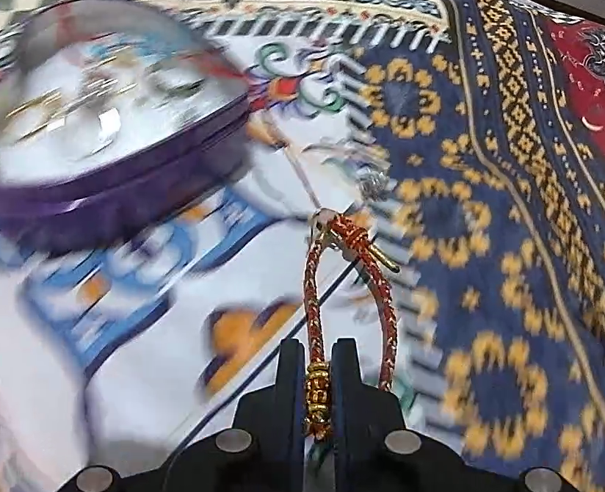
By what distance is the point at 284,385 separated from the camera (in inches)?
3.88

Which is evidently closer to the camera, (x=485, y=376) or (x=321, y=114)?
(x=485, y=376)

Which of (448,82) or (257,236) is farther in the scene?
(448,82)

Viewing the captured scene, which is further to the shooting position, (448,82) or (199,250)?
(448,82)

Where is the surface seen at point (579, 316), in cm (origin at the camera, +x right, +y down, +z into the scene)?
(11.1, 2.9, 15.6)

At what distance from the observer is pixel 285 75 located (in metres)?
0.198

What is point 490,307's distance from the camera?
0.153 metres

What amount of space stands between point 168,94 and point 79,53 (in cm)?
4.7

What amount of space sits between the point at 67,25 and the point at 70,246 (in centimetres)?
9.6

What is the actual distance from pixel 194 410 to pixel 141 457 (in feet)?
0.064

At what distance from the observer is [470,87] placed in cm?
21.8

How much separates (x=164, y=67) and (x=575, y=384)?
19.2cm

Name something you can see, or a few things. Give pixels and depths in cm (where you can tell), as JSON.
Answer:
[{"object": "thin cord", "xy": [313, 301]}, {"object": "red-and-gold braided bracelet", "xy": [349, 296]}, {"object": "purple heart-shaped tin", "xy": [107, 134], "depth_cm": 13.4}]

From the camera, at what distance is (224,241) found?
147 millimetres

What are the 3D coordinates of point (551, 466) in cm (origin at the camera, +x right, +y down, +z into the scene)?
(8.1, 7.4, 12.0)

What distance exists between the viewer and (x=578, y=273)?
0.178 metres

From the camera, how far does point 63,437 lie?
9.8 cm

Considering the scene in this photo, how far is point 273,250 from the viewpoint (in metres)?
0.150
